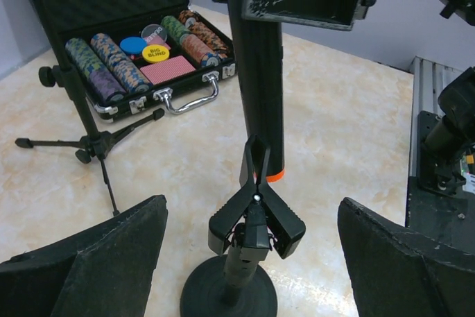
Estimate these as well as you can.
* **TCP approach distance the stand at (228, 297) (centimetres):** 1.7
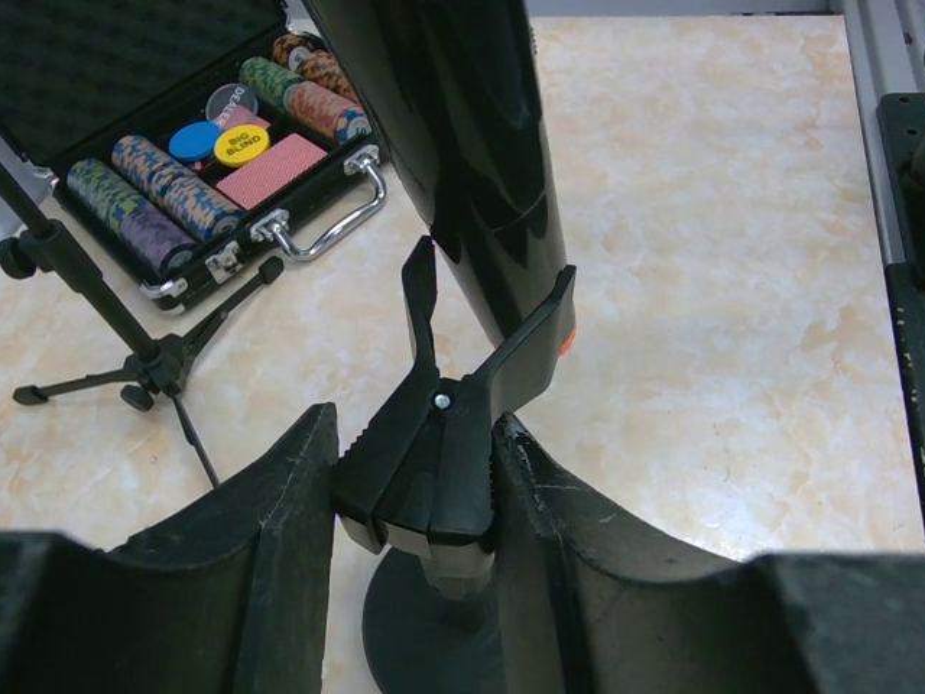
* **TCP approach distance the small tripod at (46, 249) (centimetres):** 15.8
